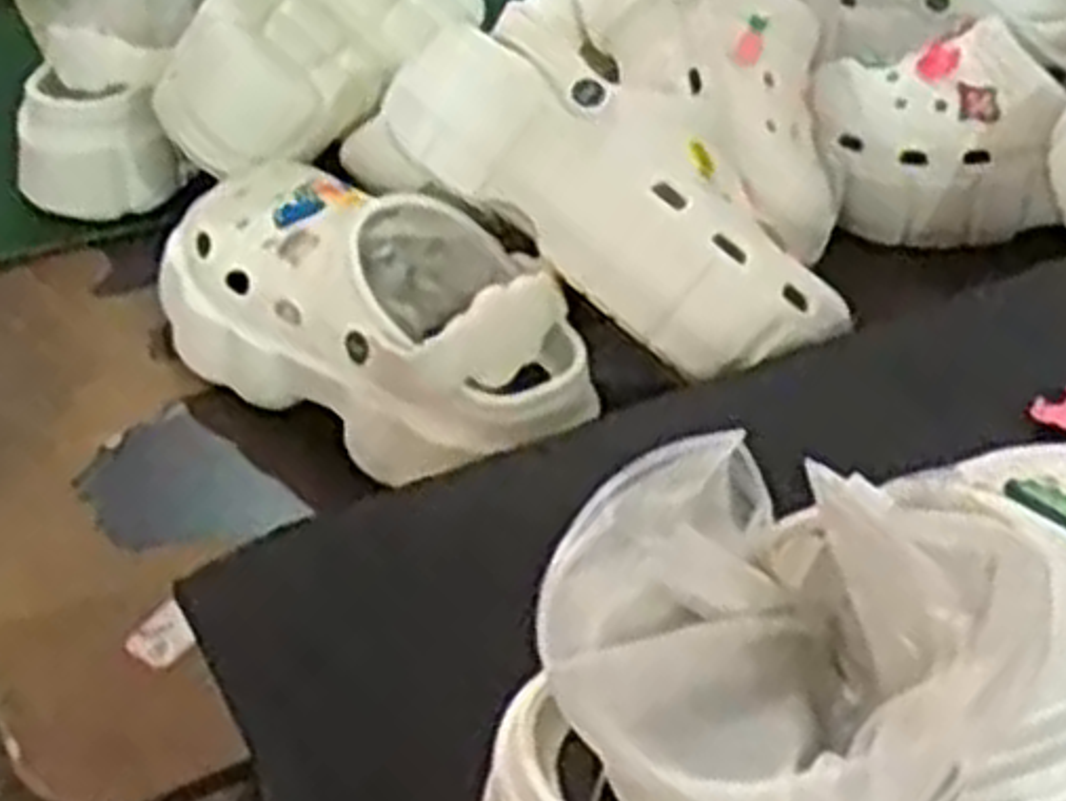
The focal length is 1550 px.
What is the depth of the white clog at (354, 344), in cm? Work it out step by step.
Endpoints: (201, 196), (587, 422)
Physical size ≈ 21.8 cm
Size in the image = √((587 − 201)² + (422 − 196)²) = 447 px
Distance from the camera = focal length × physical size / size in the image = 1550 × 21.8 / 447 = 75.6 cm
